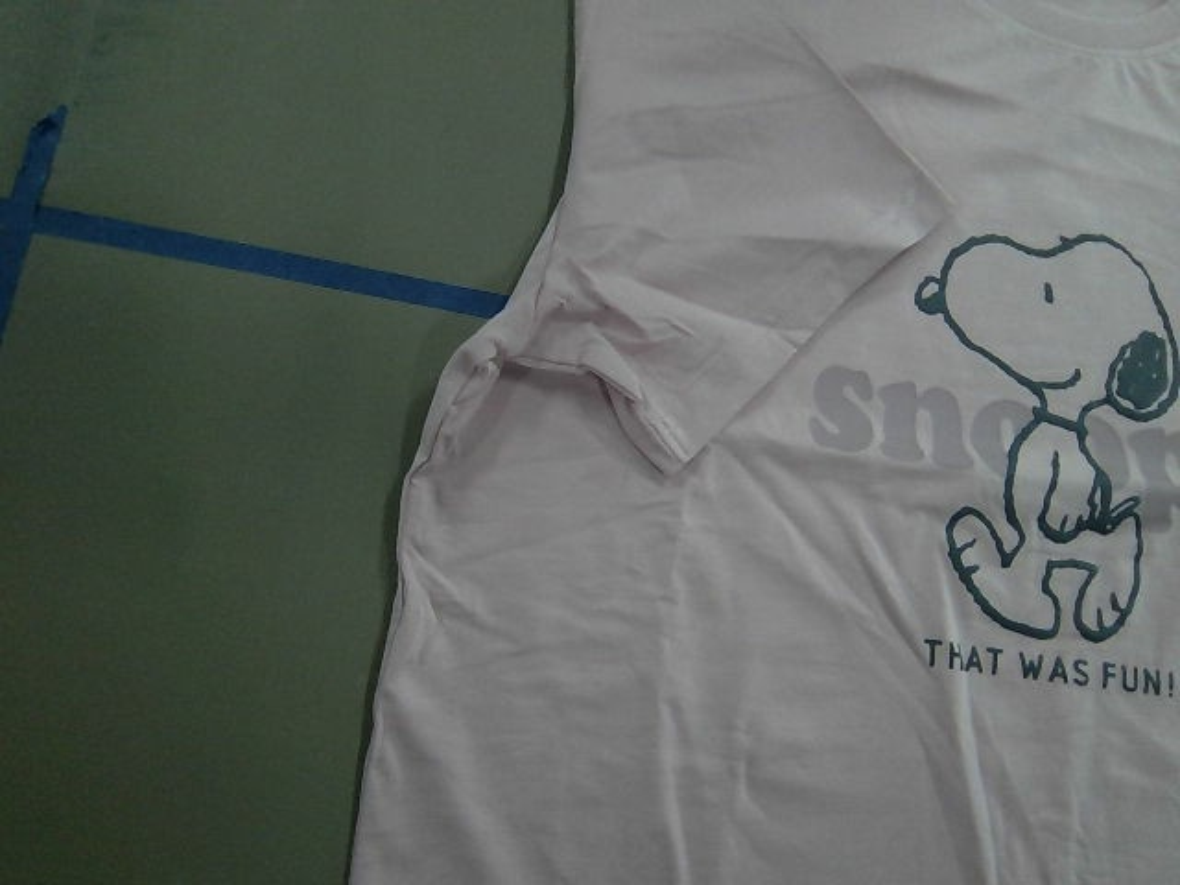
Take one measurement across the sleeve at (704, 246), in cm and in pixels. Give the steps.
Real size ≈ 12.6 cm
Opposite edges: (573, 111), (800, 346)
Apparent size = sqrt((800 - 573)^2 + (346 - 111)^2) = 327 px
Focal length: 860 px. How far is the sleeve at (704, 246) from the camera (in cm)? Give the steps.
Depth = focal length * real size / apparent size = 860 * 12.6 / 327 = 33.1 cm
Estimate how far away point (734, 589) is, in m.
0.315
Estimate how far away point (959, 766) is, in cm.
32.1
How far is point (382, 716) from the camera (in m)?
0.287
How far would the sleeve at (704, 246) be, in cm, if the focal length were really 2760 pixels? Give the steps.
Depth = focal length * real size / apparent size = 2760 * 12.6 / 327 = 106.3 cm
